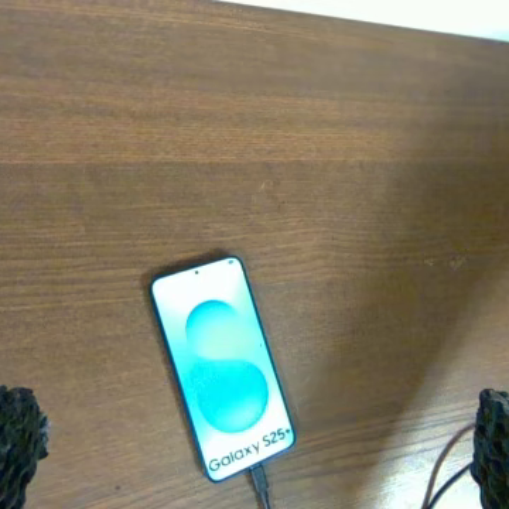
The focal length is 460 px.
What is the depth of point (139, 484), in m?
0.325
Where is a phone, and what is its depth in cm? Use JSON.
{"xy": [235, 405], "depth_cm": 34.9}
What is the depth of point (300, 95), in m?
0.422
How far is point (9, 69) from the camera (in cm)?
33.2
